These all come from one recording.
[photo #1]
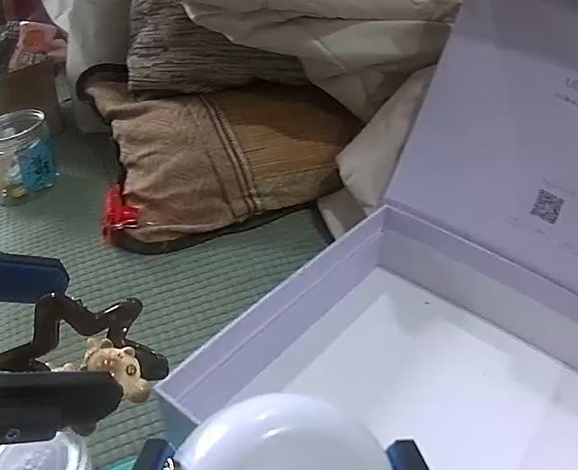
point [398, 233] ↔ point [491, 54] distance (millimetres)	152
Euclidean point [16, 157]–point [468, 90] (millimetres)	414
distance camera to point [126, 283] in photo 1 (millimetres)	383
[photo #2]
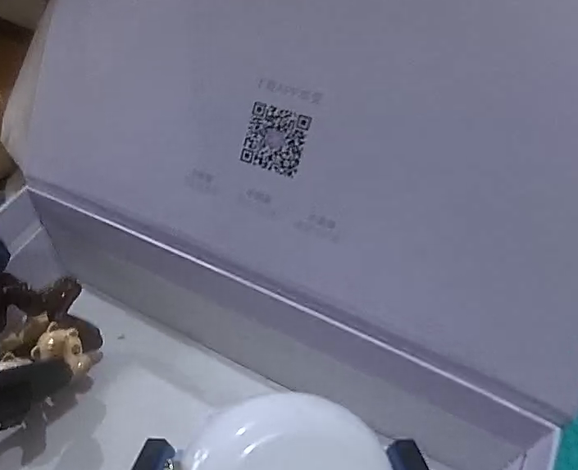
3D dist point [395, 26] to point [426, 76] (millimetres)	16
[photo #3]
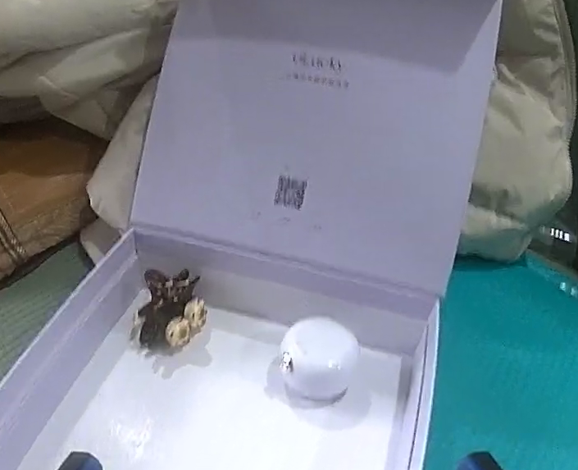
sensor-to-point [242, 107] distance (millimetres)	330
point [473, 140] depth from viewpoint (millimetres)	300
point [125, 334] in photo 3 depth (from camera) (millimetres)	338
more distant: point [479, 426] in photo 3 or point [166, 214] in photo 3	point [166, 214] in photo 3
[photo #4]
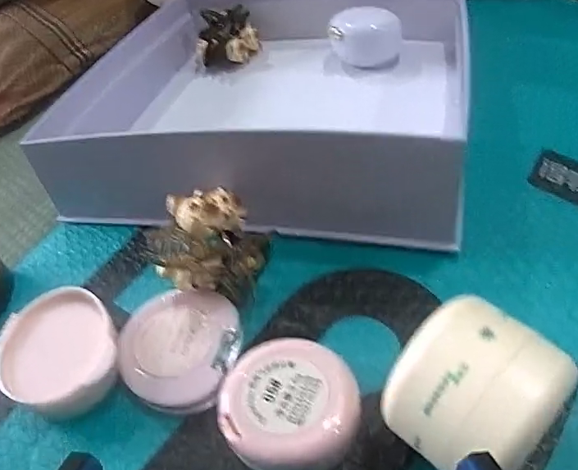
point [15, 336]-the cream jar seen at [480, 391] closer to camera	cream jar seen at [480, 391]
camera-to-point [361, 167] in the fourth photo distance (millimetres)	198
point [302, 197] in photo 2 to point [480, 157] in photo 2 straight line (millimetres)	50
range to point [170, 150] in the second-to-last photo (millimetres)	342
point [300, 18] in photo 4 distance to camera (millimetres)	374
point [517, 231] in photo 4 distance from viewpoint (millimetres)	222
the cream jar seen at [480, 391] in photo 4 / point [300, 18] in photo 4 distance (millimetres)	331
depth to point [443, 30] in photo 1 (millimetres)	384
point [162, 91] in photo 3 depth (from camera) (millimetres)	342
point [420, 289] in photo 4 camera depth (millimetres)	208
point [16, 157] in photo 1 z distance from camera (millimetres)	453
